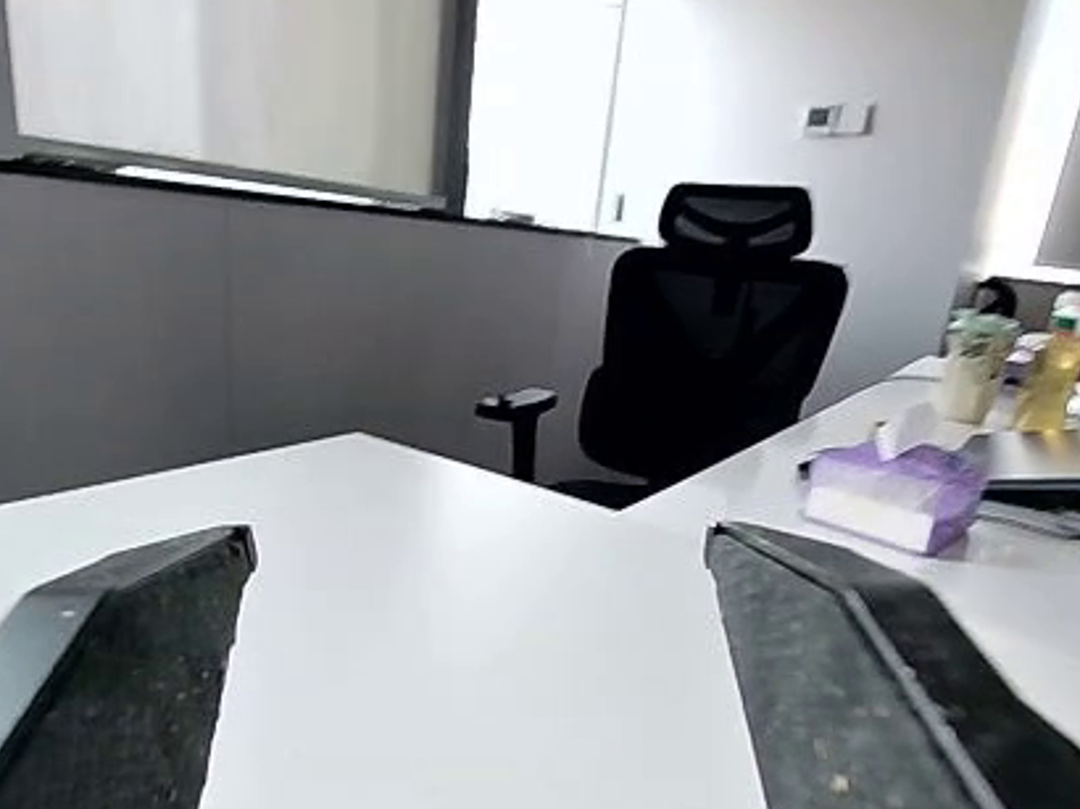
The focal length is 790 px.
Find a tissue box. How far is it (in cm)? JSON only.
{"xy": [915, 502], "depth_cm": 57.7}
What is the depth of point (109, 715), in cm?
6.7
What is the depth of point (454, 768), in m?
0.311
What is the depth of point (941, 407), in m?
1.109
